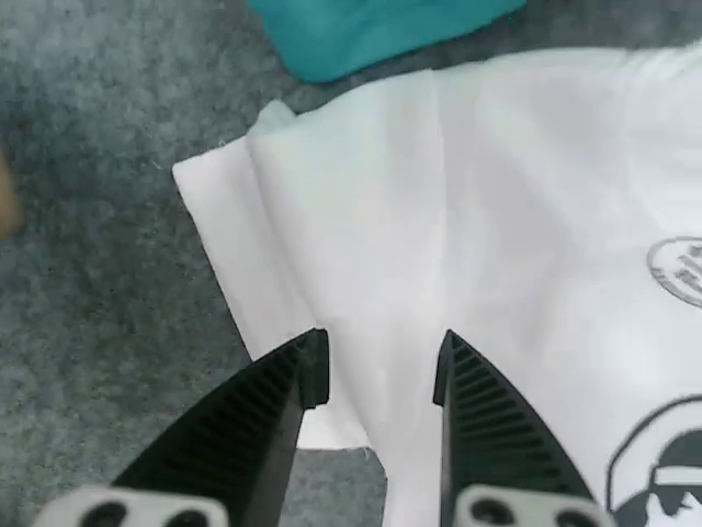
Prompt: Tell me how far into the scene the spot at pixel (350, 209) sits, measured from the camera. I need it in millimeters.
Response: 158

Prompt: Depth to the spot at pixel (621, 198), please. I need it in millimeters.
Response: 162

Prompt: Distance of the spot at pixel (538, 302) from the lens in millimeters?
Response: 174

